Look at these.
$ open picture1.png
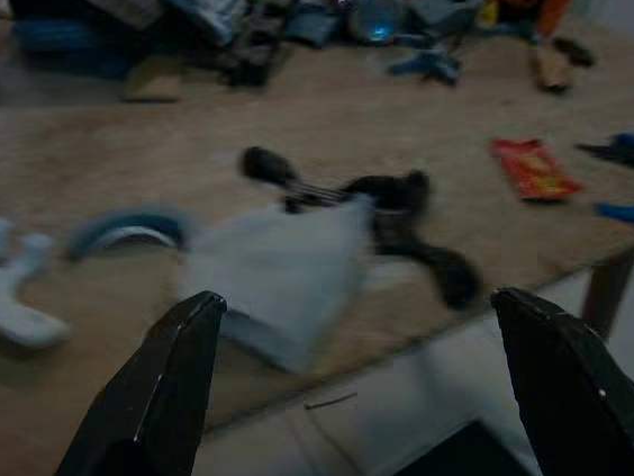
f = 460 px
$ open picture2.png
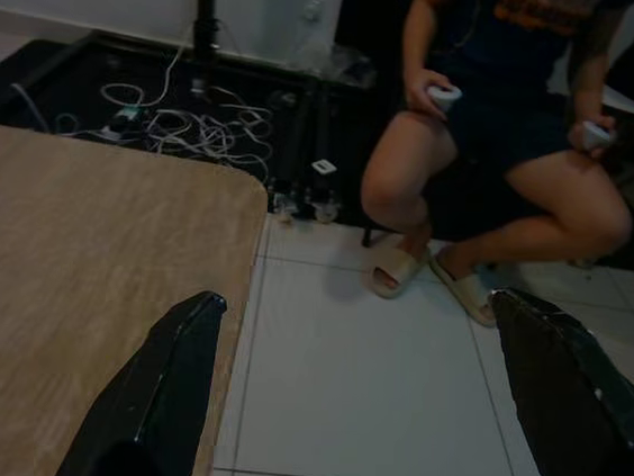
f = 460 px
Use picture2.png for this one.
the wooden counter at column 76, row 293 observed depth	0.21m
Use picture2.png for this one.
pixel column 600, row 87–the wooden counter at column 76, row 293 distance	1.18m
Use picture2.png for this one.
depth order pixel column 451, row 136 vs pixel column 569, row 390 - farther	Pixel column 451, row 136
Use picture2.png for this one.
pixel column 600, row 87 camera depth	1.04m
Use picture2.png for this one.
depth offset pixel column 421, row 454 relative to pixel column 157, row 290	0.68m
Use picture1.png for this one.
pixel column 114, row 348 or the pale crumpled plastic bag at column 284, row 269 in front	Pixel column 114, row 348
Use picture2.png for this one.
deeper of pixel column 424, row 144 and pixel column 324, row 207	Pixel column 324, row 207
